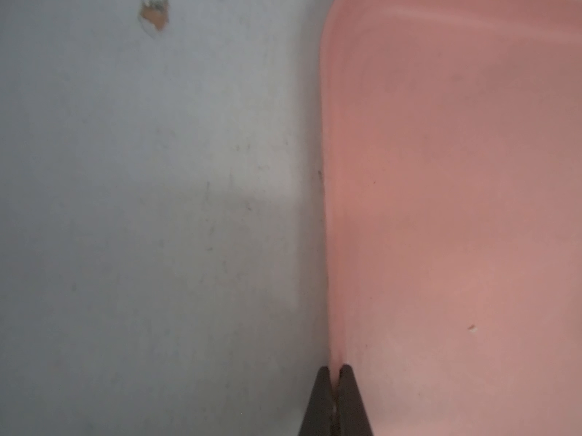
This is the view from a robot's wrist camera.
### Determine the distance from pixel (577, 394) to pixel (89, 89). (in cm) No need to be exact. Leave out the unit.
23

### Depth reading at pixel (40, 330)? (in cm) No need to be exact. Leave out the unit.
9

### Range to pixel (567, 320)? (in cm) No need to be exact. Leave out the unit.
10

